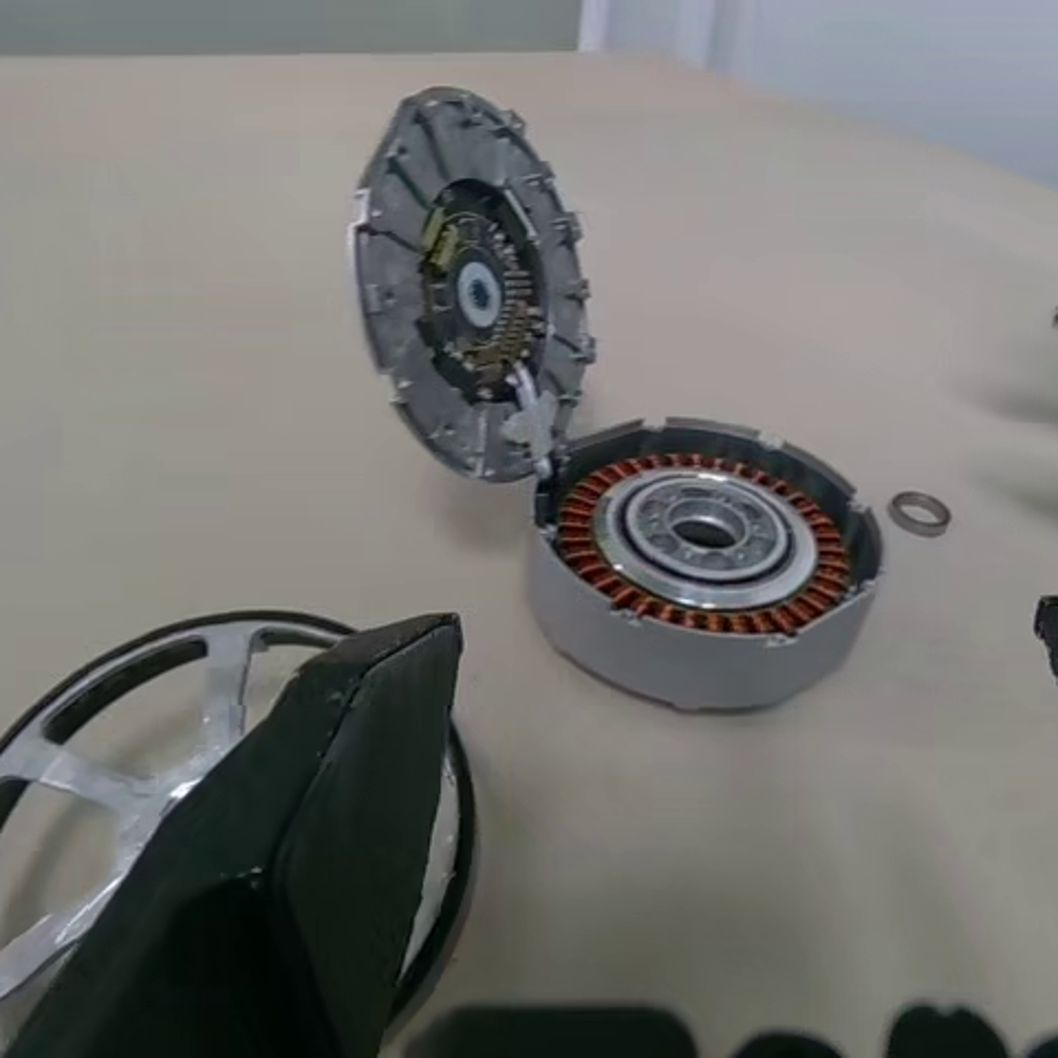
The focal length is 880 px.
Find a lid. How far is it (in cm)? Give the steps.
Position in the image: (472, 292)
Endpoints: (446, 89), (498, 480)
Span in pixels = sqrt((498 - 446)^2 + (480 - 89)^2) = 394 px
True span ≈ 8.6 cm
Distance from the camera = focal length * true span / span in pixels = 880 * 8.6 / 394 = 19.2 cm
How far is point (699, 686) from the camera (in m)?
0.20
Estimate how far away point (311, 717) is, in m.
0.07
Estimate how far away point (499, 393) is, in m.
0.21
